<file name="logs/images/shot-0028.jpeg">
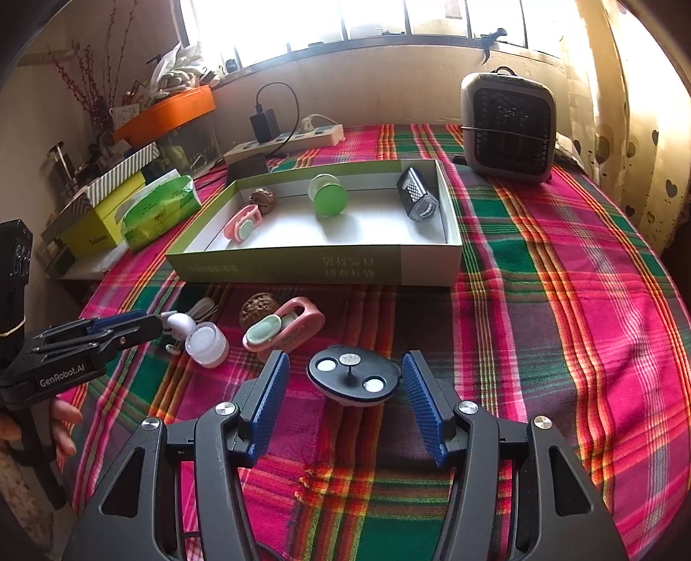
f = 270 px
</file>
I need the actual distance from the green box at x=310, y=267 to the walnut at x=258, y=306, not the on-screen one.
45 millimeters
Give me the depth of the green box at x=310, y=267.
180 millimeters
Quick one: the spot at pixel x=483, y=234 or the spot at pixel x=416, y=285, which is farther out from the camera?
The spot at pixel x=483, y=234
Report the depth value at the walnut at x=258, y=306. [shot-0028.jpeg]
159 millimeters
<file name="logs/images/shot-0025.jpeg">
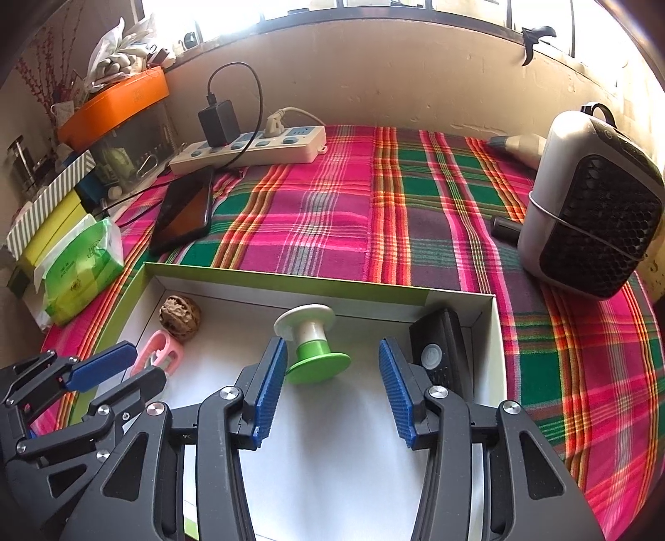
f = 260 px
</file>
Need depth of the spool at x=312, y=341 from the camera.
119 millimeters
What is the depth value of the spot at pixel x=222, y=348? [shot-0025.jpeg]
151 millimeters
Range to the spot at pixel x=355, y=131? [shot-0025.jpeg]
347 millimeters
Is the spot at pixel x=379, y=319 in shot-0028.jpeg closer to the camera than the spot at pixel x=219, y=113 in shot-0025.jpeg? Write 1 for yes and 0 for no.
1
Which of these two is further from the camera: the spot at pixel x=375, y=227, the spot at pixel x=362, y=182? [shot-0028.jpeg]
The spot at pixel x=362, y=182
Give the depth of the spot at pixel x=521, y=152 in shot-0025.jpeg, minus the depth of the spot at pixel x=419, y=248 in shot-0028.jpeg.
95 millimeters
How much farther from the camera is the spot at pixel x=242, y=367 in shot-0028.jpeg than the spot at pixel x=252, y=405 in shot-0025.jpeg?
84 millimeters
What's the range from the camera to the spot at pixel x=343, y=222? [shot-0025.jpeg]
212 millimeters
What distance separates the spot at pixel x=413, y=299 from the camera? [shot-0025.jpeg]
129 millimeters
